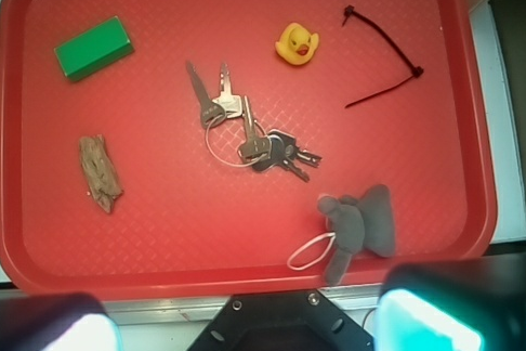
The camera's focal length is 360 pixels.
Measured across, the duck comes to 31 millimeters.
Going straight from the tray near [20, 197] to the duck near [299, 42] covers 259 millimeters.
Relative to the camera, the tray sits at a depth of 279 millimeters.
